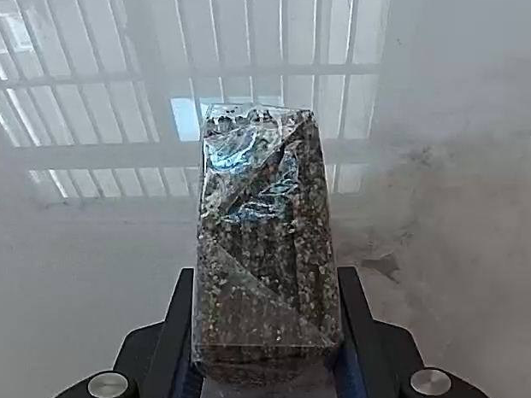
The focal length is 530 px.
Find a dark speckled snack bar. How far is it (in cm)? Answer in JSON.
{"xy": [268, 312], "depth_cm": 9.1}
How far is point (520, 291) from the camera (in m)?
0.13
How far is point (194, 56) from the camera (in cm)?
19.0
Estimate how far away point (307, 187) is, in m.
0.11
